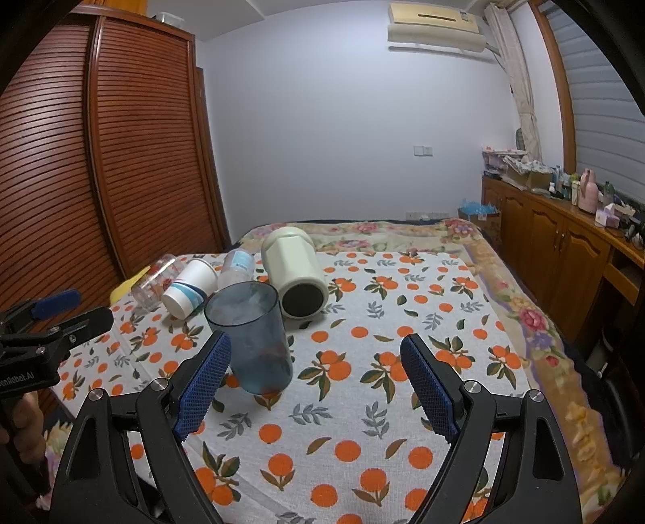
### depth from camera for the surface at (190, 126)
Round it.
1.1 m

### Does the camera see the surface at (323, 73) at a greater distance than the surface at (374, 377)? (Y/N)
Y

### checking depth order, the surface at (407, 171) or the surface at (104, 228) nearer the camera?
the surface at (104, 228)

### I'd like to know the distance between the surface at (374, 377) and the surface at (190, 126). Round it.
1.4 m

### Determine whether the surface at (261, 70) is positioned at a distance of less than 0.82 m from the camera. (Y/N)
N

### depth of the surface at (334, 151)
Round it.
2.0 m

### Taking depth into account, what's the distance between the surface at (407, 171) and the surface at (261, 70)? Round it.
1.6 m

